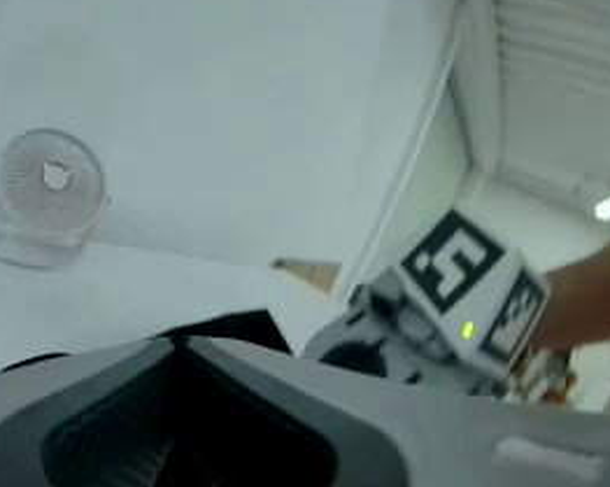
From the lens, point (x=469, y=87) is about 118 inches away.
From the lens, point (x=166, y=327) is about 17 inches away.
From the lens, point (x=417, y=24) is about 58 inches away.
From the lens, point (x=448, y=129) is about 128 inches away.
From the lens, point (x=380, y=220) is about 77 inches away.
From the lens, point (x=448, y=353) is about 8 inches away.
